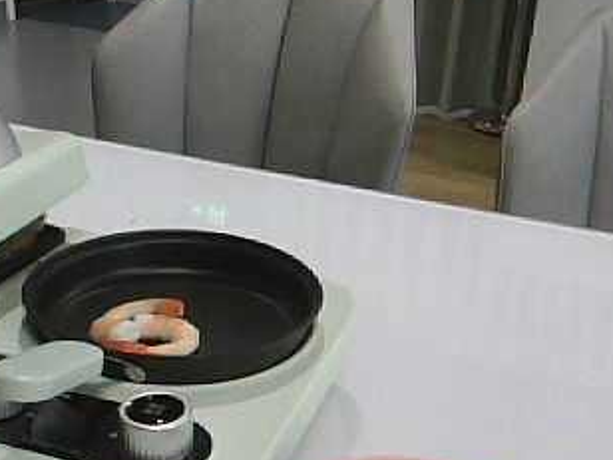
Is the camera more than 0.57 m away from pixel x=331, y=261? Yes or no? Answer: Yes
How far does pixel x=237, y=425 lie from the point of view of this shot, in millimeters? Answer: 457 mm
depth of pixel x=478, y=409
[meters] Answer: 0.592 m
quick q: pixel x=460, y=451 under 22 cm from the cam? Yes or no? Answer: No
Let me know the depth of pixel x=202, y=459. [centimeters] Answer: 42.8 cm
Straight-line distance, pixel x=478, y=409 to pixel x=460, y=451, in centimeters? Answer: 4.9 cm
